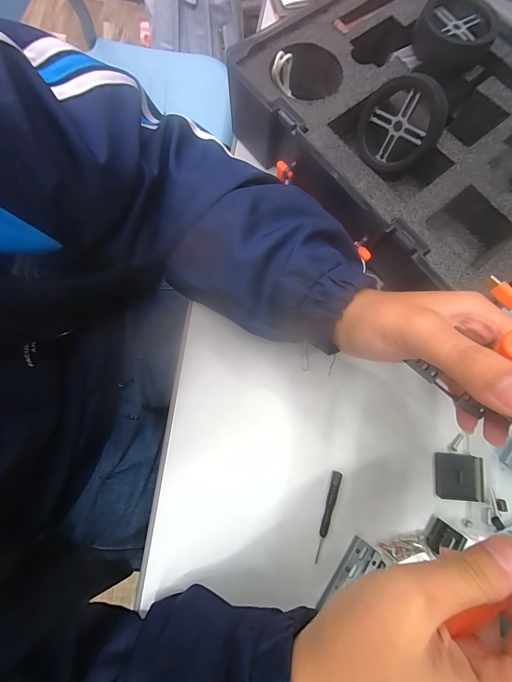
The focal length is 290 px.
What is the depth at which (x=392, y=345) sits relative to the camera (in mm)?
156

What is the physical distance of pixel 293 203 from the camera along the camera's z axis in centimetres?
20.9

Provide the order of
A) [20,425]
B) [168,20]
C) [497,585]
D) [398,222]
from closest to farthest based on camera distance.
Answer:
[497,585], [398,222], [20,425], [168,20]

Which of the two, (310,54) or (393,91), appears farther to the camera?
(310,54)

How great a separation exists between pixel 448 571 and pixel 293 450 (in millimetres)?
136

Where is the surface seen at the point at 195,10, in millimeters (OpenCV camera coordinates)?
(-155, -860, 706)

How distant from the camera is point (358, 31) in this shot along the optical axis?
9.78 inches

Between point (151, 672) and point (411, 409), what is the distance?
0.261 meters

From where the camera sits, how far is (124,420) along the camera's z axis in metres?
0.385

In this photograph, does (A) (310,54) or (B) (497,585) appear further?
(A) (310,54)

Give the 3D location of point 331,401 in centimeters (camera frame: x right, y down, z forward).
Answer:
(7.2, 5.6, 26.7)

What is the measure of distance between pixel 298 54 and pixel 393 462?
38.6 cm

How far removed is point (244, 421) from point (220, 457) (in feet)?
0.117

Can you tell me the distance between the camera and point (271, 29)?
24.3 cm

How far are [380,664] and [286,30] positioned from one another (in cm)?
42.8

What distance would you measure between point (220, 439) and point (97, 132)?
0.244 m

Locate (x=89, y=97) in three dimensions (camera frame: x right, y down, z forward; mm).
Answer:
(-107, -157, 180)

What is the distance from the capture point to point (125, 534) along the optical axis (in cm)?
38.3

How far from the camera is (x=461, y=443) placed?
0.865ft

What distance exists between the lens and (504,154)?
268 mm

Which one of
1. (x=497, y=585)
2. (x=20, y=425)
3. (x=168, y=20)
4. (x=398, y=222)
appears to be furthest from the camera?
(x=168, y=20)

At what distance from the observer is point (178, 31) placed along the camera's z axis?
737mm

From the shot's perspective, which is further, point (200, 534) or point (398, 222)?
point (200, 534)
